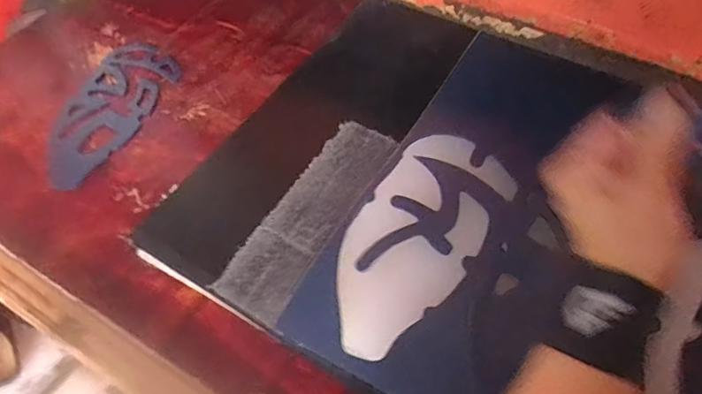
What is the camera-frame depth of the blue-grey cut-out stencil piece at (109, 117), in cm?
59.1
